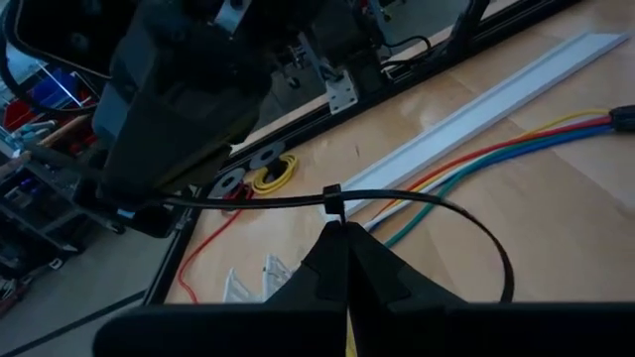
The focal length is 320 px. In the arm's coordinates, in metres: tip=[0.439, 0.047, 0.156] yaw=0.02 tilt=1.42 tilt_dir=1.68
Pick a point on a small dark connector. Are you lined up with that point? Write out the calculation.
Small dark connector: at (620, 122)
Going straight down, the gripper lands: below the picture
Offset right in the picture: about 0.202 m
Offset up in the picture: about 0.173 m
Picture right, in the arm's axes = (cos(yaw), sin(yaw)) = (cos(0.02), sin(0.02)) = (1.000, 0.020)
Picture up, in the arm's axes = (-sin(yaw), cos(yaw)) = (-0.020, 1.000)
Move = offset right * picture right + offset up * picture up = 0.202 * (1.000, 0.020) + 0.173 * (-0.020, 1.000) = (0.199, 0.177) m
New position = tip + move = (0.439, 0.047) + (0.199, 0.177) = (0.638, 0.224) m
Distance to move = sqrt(0.199^2 + 0.177^2) = 0.266 m
Lined up (within 0.02 m)? 0.266 >= 0.02, so no
